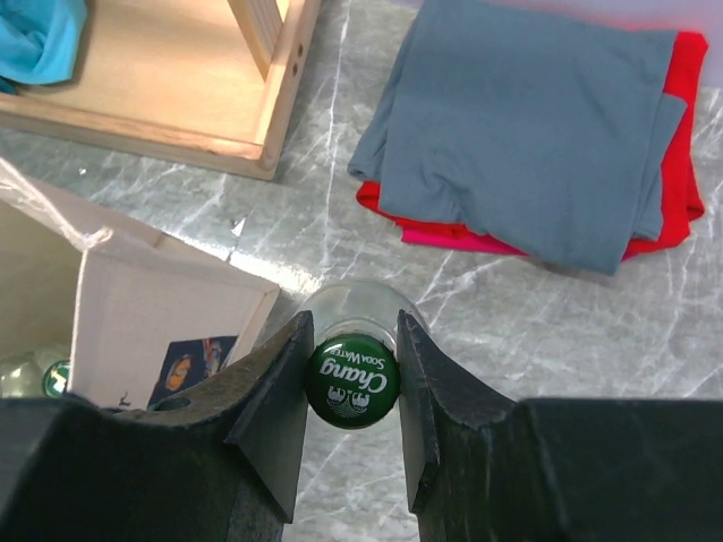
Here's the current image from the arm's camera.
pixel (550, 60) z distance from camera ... 40.4 cm
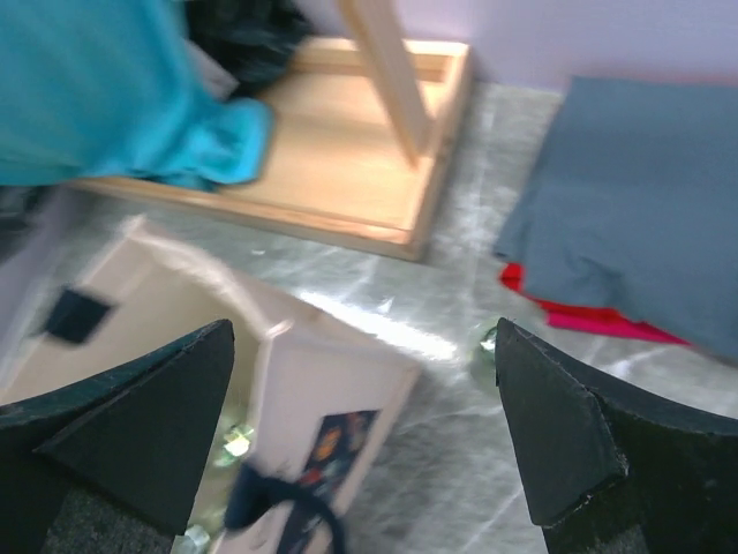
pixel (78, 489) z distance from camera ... 7.4 cm
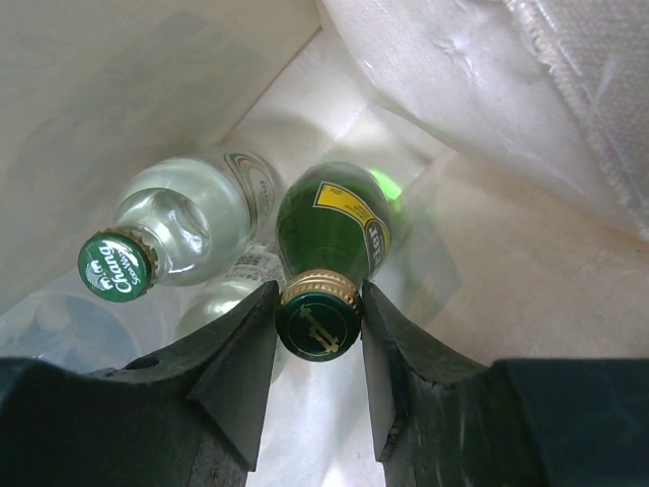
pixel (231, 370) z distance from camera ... 8.4 cm
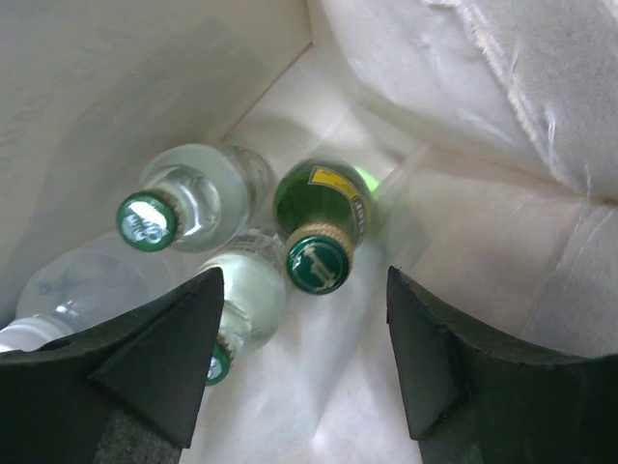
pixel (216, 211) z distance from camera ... 20.9 cm
